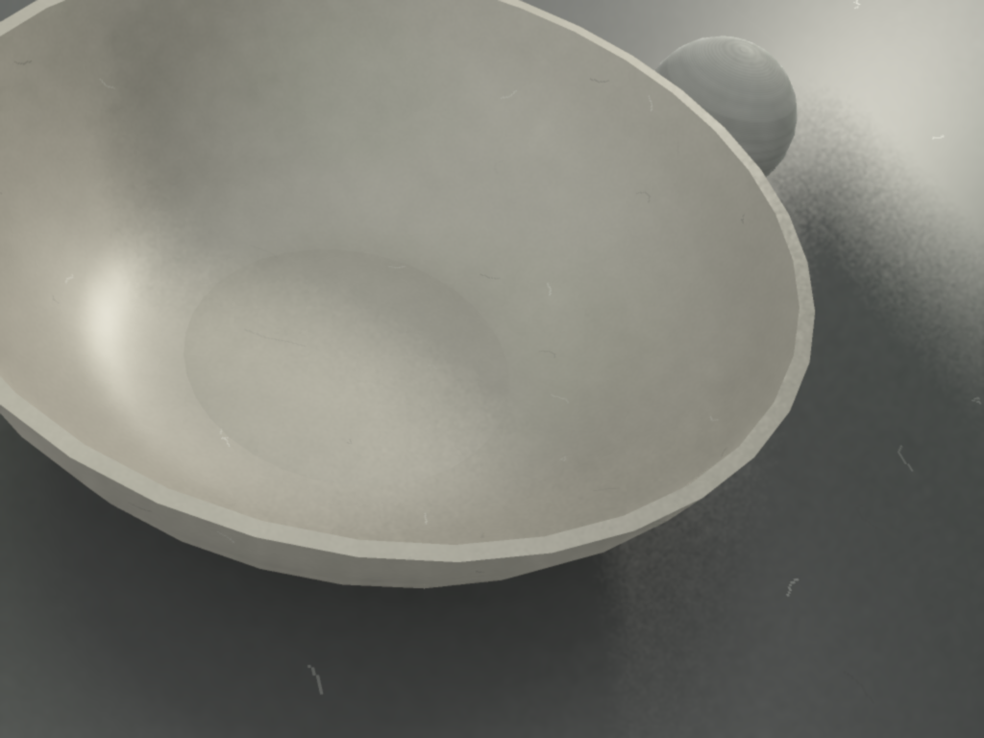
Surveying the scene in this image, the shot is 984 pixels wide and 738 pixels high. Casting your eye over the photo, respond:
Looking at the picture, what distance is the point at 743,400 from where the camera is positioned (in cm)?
24.1

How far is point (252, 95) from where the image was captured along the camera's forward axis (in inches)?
11.66

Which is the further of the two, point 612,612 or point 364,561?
point 612,612

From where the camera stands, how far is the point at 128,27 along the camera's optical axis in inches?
10.87

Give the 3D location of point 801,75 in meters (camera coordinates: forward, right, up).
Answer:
(0.403, 0.095, 0.090)

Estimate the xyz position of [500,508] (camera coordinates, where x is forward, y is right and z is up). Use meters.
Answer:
(0.249, 0.002, -0.026)

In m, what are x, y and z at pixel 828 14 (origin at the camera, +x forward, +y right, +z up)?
(0.435, 0.111, 0.117)

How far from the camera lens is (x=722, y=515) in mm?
270

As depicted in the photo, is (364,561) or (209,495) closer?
(364,561)

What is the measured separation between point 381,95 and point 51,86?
76 millimetres

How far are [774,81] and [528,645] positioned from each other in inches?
6.29

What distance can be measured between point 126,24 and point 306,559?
0.14 meters

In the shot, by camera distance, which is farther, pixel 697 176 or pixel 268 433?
pixel 697 176

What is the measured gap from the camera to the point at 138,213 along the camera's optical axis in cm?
27.8

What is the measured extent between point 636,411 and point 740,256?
0.128ft

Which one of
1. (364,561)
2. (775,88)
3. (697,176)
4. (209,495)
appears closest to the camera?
(364,561)

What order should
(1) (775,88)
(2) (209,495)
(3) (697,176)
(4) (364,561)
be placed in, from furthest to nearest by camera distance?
1. (1) (775,88)
2. (3) (697,176)
3. (2) (209,495)
4. (4) (364,561)

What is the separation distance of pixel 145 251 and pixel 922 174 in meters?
0.22

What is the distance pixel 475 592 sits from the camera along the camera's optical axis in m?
0.24

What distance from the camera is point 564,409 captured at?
0.27 m

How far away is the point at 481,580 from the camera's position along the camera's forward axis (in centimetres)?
20.6

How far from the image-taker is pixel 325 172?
303mm

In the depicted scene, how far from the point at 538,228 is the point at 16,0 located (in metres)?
0.15
